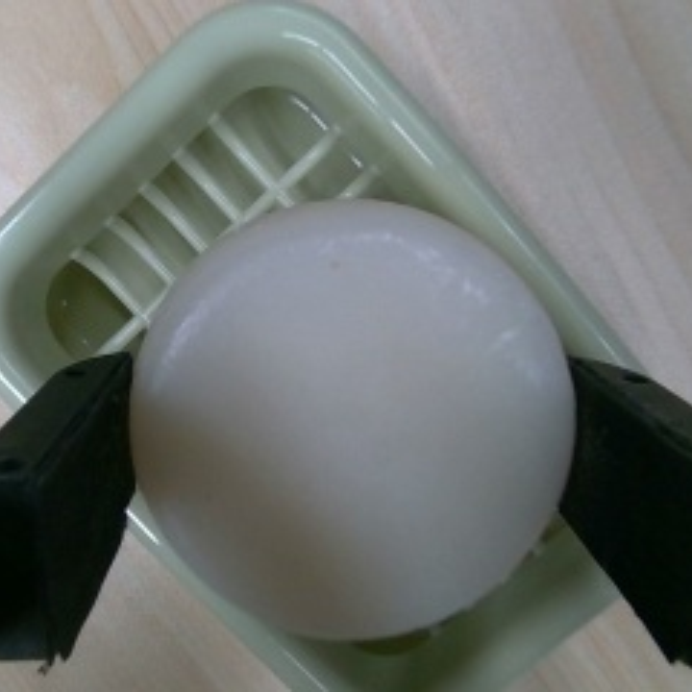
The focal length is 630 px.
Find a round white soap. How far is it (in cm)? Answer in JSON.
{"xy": [353, 405], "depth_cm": 7.1}
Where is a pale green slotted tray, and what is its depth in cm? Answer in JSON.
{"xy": [266, 122], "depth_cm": 11.5}
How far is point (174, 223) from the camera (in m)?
0.119
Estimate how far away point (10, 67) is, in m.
0.131
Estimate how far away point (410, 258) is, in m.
0.071
